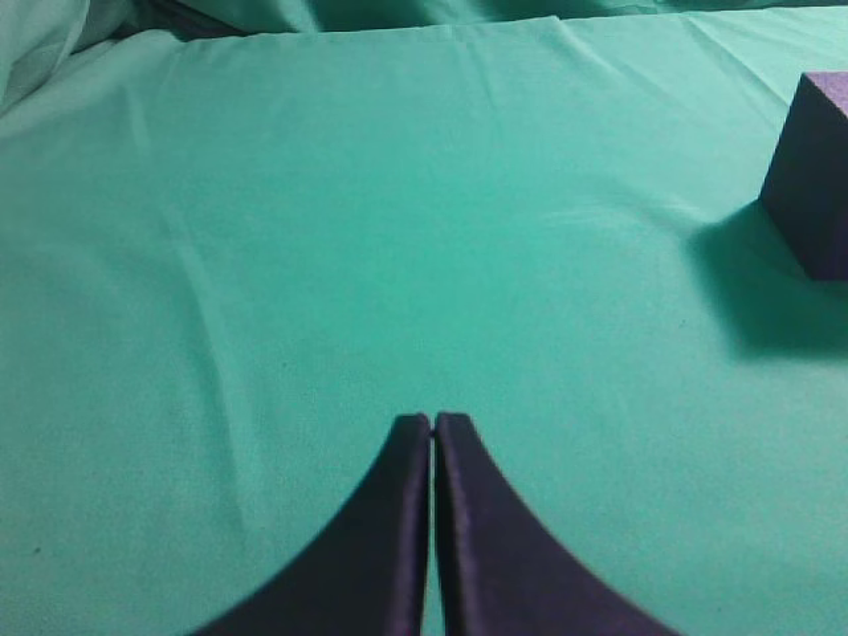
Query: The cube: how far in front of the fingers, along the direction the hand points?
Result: 0.232 m
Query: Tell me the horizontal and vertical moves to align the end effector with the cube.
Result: right 0.191 m / up 0.012 m
